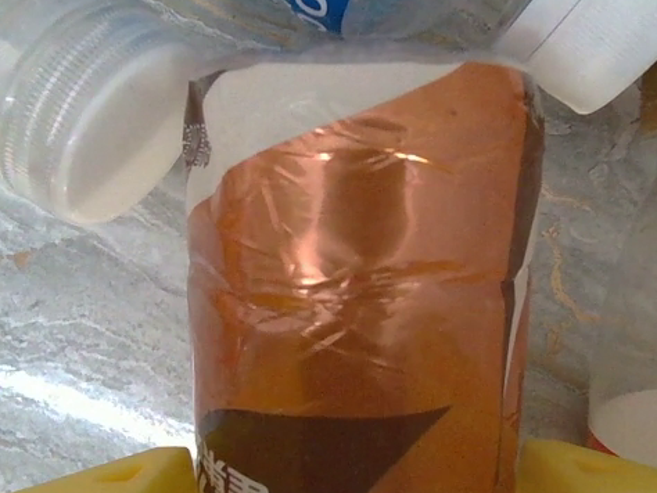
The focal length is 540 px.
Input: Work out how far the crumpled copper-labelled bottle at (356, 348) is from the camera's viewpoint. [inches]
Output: 2.6 in
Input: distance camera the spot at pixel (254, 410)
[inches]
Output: 2.8 in
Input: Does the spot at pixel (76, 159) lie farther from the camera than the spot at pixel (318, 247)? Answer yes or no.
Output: Yes
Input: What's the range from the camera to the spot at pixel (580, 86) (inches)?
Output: 3.5 in
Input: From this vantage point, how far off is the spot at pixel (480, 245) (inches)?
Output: 2.6 in
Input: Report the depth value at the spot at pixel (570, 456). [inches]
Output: 3.1 in
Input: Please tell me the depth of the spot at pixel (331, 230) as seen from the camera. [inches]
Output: 2.5 in
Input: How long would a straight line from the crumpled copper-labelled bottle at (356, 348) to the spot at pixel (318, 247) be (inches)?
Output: 0.5 in
